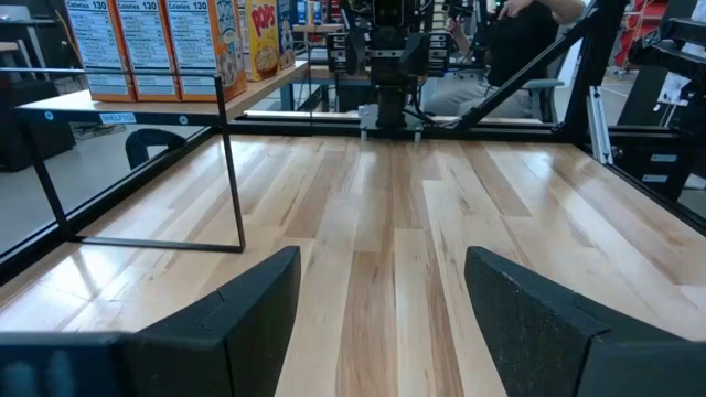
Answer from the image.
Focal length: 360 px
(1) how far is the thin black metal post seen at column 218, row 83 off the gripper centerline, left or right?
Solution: left 12.8 cm
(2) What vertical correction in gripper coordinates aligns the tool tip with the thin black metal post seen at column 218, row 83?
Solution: up 4.7 cm
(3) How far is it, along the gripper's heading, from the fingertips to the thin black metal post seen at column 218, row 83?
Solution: 22.5 cm
